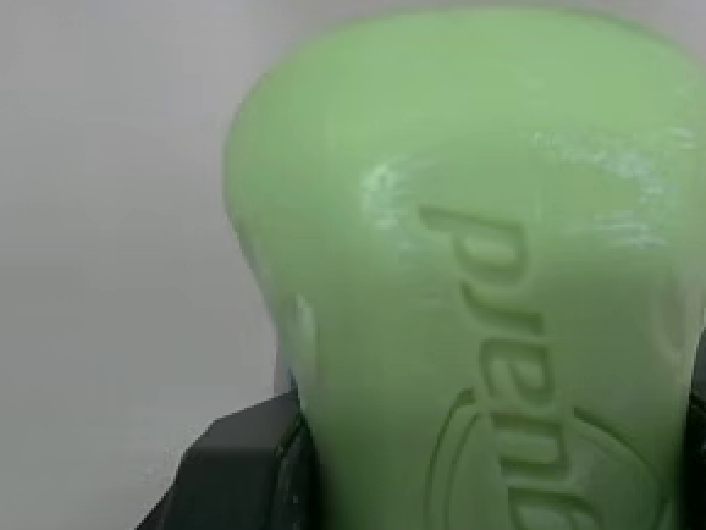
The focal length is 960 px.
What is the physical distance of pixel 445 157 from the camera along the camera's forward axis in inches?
3.18

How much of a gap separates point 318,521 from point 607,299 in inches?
1.21

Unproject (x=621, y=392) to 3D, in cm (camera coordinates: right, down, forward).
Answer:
(2.2, 1.0, 7.7)

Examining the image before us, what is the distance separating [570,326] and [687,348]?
0.012 meters

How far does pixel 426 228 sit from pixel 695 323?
0.026m

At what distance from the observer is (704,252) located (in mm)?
83

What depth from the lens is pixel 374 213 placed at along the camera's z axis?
8.0 centimetres

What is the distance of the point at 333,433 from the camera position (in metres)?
0.080

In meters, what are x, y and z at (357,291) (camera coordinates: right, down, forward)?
(0.000, 0.002, 0.080)

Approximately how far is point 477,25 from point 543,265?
26 mm

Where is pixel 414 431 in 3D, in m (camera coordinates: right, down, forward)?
(0.005, 0.014, 0.078)

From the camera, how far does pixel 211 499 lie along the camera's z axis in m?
0.068

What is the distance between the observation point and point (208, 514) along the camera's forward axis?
67 millimetres

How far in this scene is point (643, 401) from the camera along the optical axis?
7.8 cm

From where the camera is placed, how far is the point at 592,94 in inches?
3.32

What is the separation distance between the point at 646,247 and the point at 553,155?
0.036 feet

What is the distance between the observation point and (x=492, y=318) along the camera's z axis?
0.078 m
